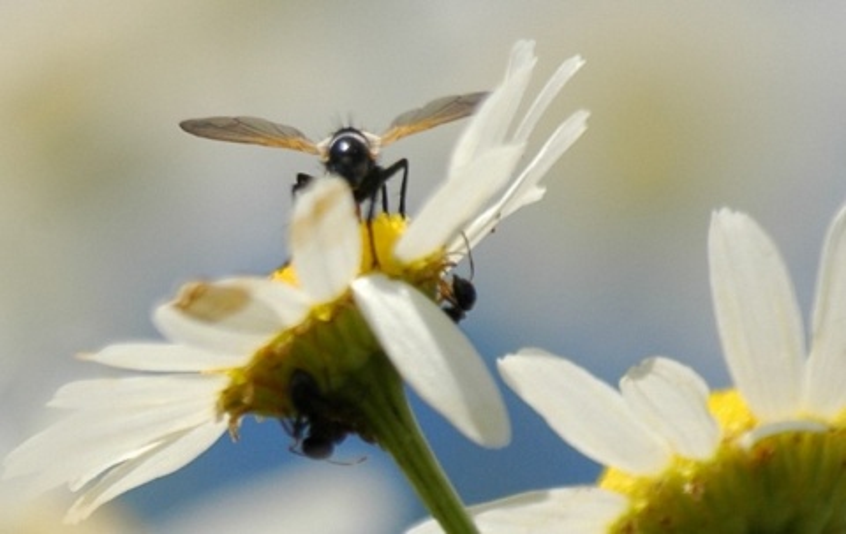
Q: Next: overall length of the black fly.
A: 1.5 cm.
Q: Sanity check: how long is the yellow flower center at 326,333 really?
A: 1.3 cm.
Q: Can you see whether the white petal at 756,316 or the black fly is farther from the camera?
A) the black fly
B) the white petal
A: A
